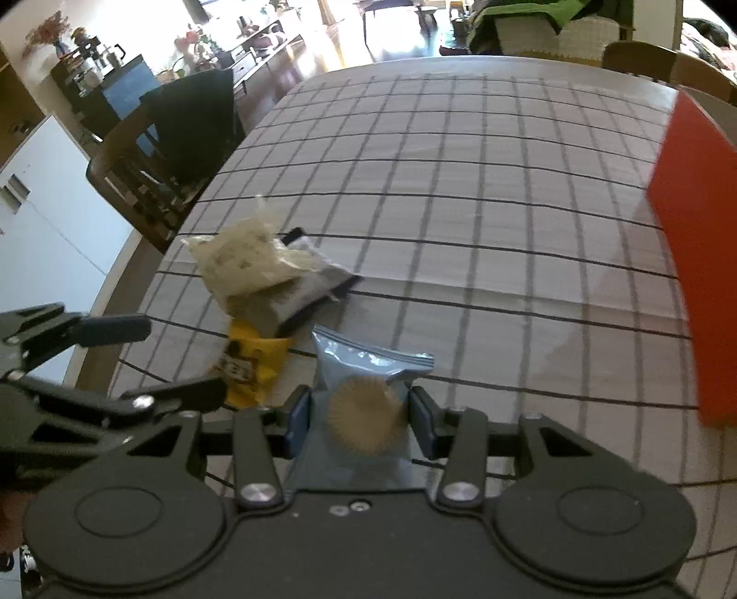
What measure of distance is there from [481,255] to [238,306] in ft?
0.55

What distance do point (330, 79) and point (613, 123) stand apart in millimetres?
395

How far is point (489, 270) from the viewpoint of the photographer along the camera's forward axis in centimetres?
21.1

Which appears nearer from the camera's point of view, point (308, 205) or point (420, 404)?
point (420, 404)

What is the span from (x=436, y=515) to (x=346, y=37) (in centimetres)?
415.6

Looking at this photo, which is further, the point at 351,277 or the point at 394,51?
the point at 394,51

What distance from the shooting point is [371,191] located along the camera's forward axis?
274 mm

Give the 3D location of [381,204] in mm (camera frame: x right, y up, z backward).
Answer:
(15, 88, -264)

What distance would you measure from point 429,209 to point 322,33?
4.45m

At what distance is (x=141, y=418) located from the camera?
10.3 cm

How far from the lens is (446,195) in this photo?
0.25 meters

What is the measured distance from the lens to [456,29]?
1855 millimetres

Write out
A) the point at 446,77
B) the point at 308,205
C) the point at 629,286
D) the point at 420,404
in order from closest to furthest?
1. the point at 420,404
2. the point at 629,286
3. the point at 308,205
4. the point at 446,77

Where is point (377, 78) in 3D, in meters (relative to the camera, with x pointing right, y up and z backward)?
(0.022, 0.325, -0.391)

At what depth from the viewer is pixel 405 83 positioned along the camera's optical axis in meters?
0.37

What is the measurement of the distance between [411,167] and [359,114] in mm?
130

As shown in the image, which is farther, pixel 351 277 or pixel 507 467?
pixel 351 277

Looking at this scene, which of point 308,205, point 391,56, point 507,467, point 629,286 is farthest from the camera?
point 391,56

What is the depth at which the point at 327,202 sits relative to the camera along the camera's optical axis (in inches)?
11.05

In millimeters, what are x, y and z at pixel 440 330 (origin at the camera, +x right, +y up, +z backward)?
(47, -9, -201)

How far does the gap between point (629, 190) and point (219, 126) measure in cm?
104.8

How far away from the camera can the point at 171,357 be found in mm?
244

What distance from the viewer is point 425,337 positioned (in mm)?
201
